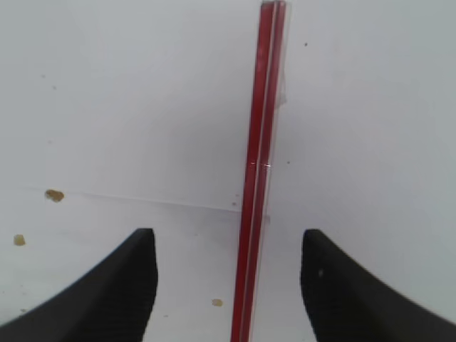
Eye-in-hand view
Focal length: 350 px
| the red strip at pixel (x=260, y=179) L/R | Right. |
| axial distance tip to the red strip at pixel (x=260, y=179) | 6 cm. |
